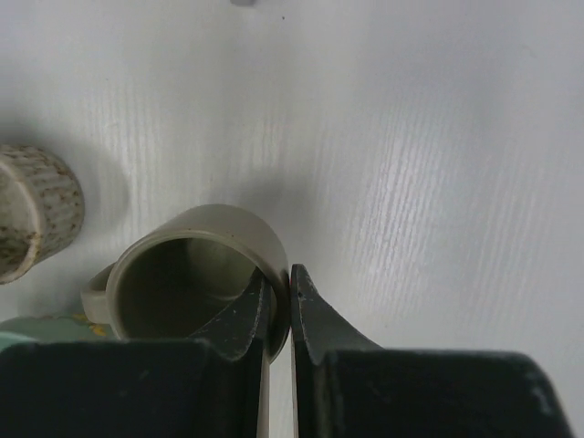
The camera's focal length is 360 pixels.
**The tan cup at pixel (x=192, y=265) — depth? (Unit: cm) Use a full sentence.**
The z-distance from the camera to the tan cup at pixel (x=192, y=265) is 17.4 centimetres.

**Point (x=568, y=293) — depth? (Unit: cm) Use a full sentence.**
The z-distance from the camera to point (x=568, y=293) is 19.3 centimetres.

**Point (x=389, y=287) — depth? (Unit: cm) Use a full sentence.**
The z-distance from the camera to point (x=389, y=287) is 20.1 centimetres.

